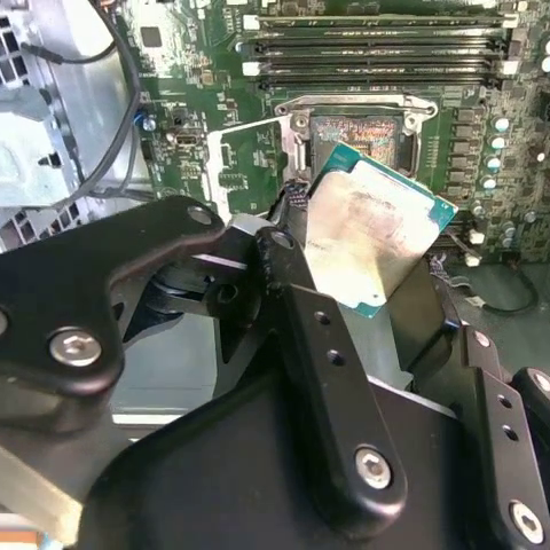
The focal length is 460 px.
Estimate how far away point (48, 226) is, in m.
0.302
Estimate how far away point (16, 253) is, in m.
0.069
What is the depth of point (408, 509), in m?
0.066
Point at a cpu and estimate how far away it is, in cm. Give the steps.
Position in the image: (369, 236)
Opposite edges: (307, 201), (415, 263)
Size in pixels = sqrt((415 - 307)**2 + (263 - 201)**2) = 125 px
Real size ~ 4.1 cm
Distance from the camera = focal length * real size / size in pixels = 460 * 4.1 / 125 = 15.1 cm
